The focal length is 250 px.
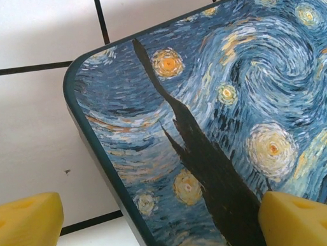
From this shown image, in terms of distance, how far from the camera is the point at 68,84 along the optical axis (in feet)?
0.283

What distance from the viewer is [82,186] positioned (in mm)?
147

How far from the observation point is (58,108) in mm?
154

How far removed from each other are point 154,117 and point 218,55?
40 mm

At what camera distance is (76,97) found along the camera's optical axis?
0.281 feet

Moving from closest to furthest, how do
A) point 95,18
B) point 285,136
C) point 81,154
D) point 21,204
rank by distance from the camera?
point 21,204 < point 285,136 < point 81,154 < point 95,18

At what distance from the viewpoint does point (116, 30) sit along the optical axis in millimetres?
178

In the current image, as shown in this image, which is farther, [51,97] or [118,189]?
[51,97]

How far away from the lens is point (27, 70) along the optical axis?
0.505ft

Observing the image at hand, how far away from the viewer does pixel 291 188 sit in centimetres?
9.9

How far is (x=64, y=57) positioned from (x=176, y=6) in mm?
97

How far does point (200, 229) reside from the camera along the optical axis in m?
0.086

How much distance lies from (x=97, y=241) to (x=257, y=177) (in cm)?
9.8

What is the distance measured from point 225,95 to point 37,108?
0.112 meters

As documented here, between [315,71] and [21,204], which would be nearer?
[21,204]

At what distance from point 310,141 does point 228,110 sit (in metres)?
0.039

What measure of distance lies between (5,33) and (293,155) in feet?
0.580

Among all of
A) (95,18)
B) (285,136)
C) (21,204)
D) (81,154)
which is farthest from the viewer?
(95,18)

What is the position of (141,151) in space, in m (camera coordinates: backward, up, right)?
(-0.087, -0.010, -0.008)

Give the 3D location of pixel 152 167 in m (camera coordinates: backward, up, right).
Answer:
(-0.087, -0.015, -0.004)

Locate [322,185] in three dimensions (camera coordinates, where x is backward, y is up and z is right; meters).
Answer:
(-0.103, -0.025, 0.064)

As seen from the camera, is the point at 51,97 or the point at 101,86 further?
the point at 51,97

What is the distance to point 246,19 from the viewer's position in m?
0.115
